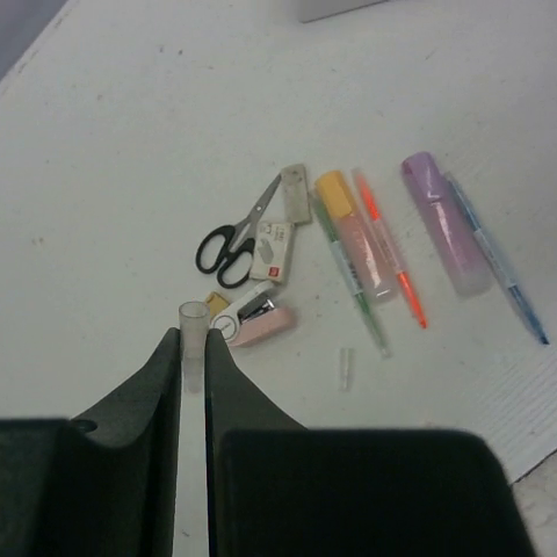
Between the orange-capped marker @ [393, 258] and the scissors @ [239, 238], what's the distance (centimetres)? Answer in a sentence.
Between the orange-capped marker @ [393, 258] and the scissors @ [239, 238], the distance is 13.6 cm.

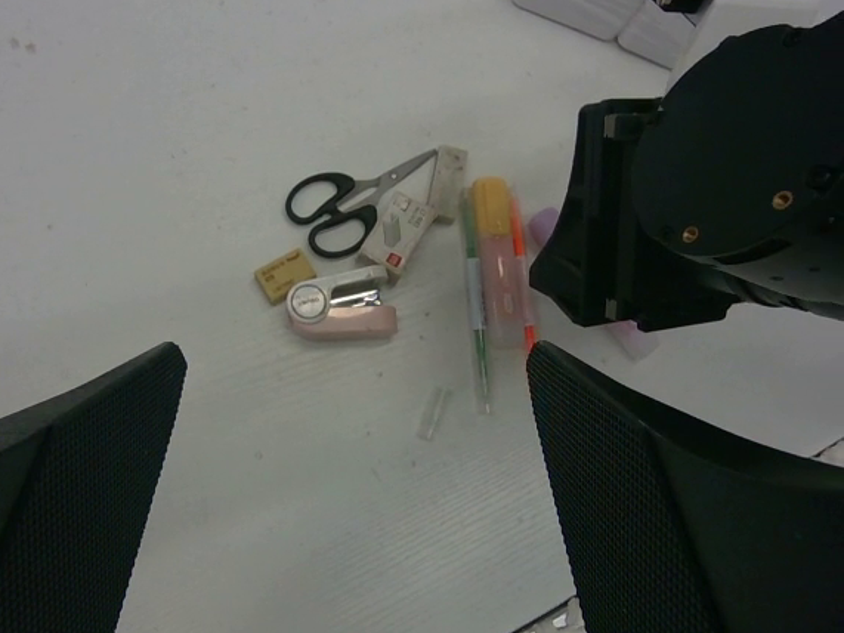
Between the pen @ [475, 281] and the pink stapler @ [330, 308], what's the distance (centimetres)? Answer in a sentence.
Between the pen @ [475, 281] and the pink stapler @ [330, 308], the distance is 10.1 cm.

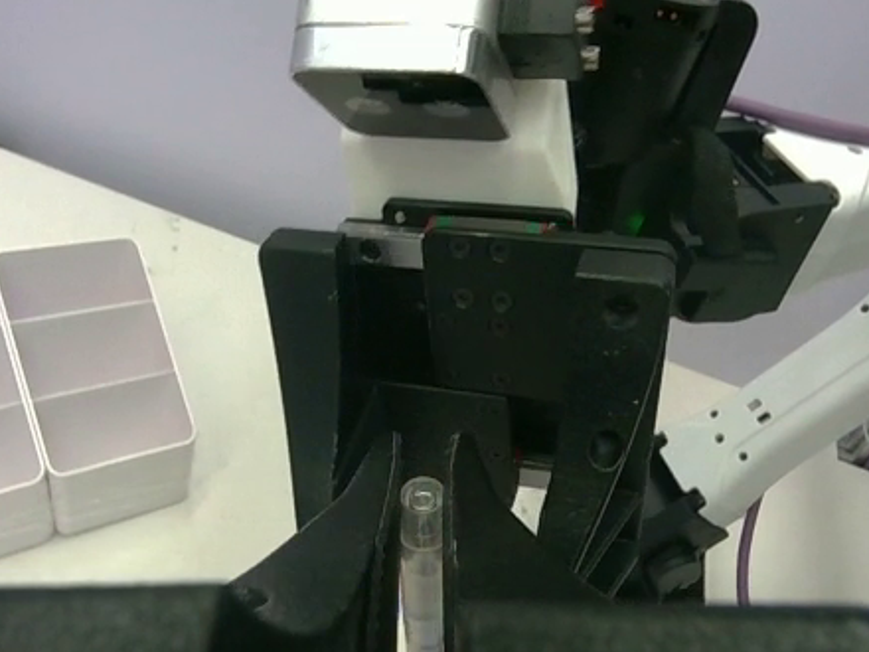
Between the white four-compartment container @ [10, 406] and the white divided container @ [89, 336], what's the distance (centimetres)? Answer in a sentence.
Between the white four-compartment container @ [10, 406] and the white divided container @ [89, 336], the distance is 7.6 cm.

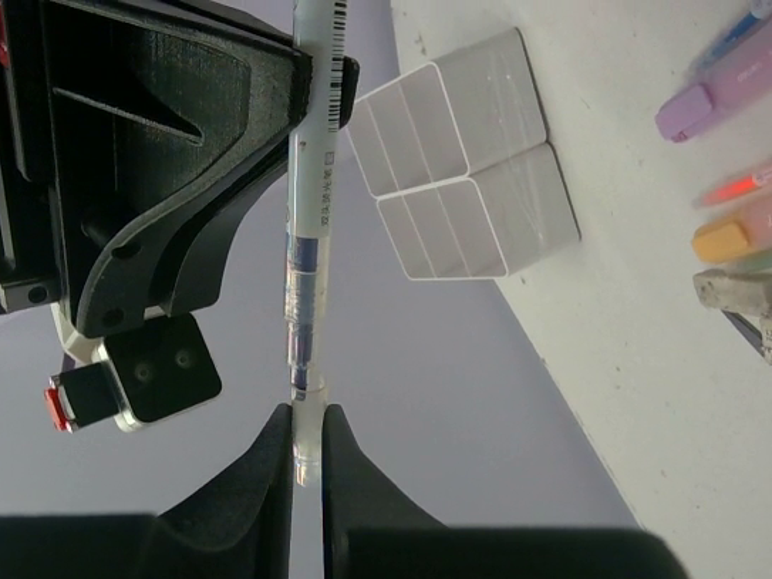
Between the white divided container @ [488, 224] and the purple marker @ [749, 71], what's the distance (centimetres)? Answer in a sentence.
Between the white divided container @ [488, 224] and the purple marker @ [749, 71], the distance is 28.2 cm.

